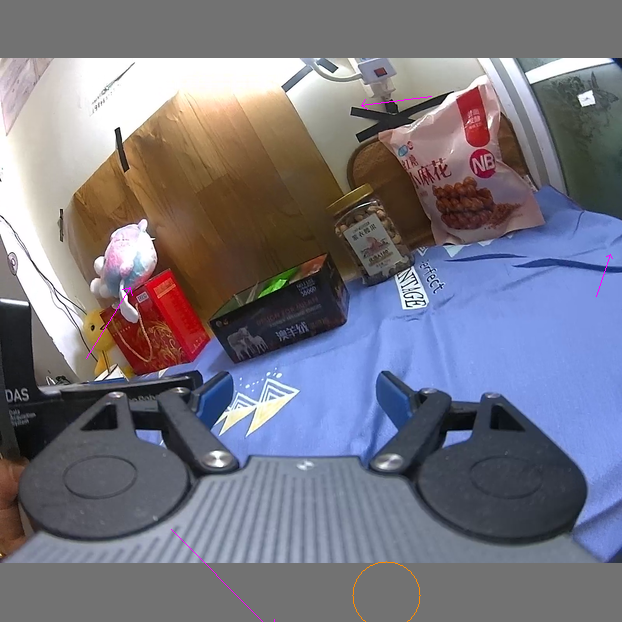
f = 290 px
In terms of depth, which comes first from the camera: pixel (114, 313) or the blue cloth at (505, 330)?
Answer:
blue cloth at (505, 330)
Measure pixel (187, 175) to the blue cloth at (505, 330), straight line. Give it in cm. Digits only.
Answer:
61.7
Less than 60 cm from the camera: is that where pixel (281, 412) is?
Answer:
yes
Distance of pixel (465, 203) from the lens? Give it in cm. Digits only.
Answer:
36.9
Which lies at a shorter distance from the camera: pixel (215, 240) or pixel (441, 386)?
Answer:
pixel (441, 386)
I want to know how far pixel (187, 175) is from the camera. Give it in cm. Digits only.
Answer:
53.8
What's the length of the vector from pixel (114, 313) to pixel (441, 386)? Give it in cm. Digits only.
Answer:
66.7
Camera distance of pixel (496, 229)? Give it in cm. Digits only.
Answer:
35.5
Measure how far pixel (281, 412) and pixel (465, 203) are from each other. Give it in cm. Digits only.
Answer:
38.7
